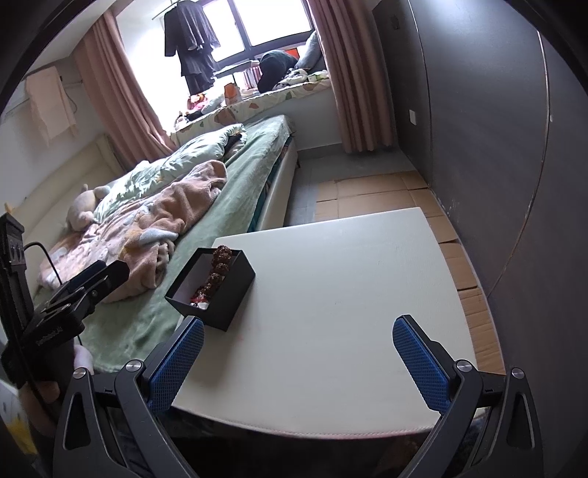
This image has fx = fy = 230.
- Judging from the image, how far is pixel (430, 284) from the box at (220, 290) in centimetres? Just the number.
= 28.8
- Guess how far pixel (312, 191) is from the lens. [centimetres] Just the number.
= 140.6
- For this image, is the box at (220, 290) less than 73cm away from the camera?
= Yes.
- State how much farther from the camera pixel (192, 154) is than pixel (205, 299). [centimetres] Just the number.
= 53.0
